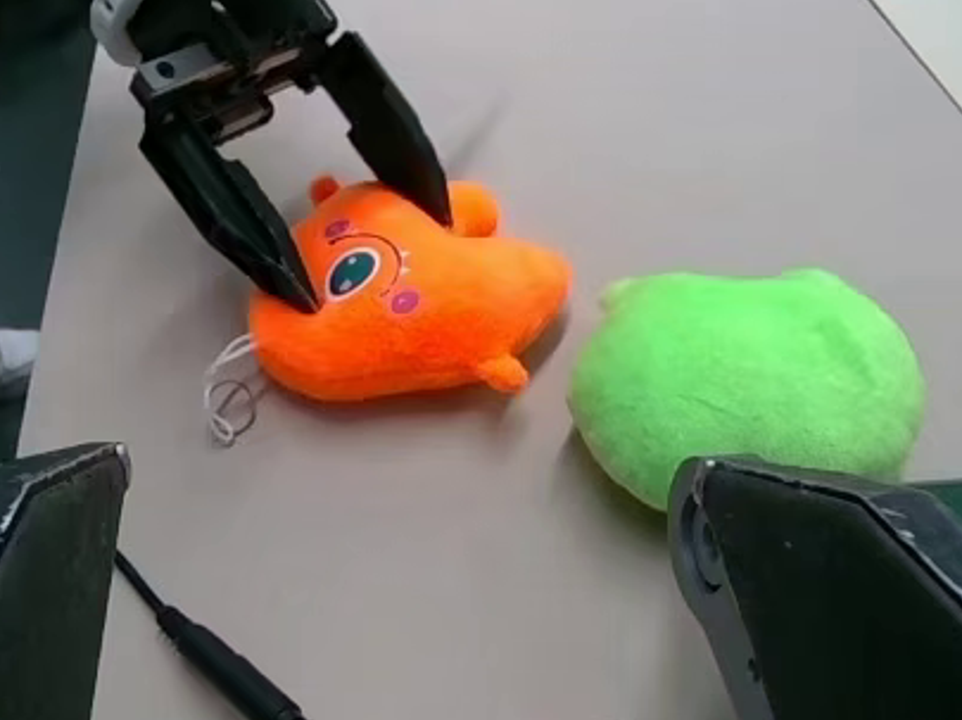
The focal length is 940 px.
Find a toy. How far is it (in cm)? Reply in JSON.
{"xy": [782, 369], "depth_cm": 25.2}
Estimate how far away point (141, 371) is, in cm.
31.5
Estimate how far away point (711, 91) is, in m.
0.426
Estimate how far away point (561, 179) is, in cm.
38.1
